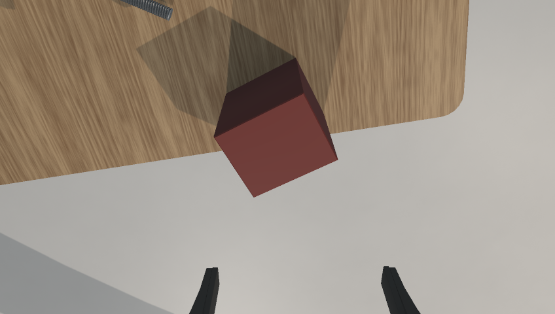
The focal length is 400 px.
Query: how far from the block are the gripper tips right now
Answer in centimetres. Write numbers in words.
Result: nine centimetres
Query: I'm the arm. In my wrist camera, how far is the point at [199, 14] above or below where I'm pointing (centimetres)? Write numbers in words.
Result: up: seven centimetres
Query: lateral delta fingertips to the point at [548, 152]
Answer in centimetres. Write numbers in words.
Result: right: nineteen centimetres
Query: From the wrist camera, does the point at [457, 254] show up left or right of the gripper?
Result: right
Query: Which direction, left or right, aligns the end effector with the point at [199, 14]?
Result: left
